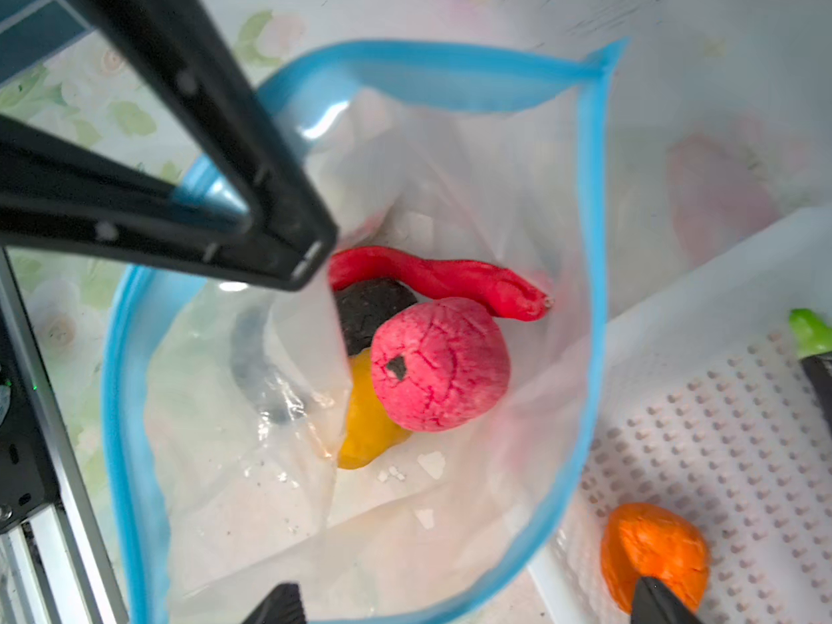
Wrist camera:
What's the camera depth reading for the white perforated basket? Roughly is fine.
I'd estimate 31cm.
Is the pink bumpy ball small enough across to fit a 4.7cm opening? Reply YES or NO.
NO
In the actual world, the white perforated basket seen at (712, 443) is how far from the pink bumpy ball seen at (442, 363)? Roughly is fine.
Approximately 21cm.
From the camera, how far is the pink bumpy ball? Roughly is fine.
That's 21cm.
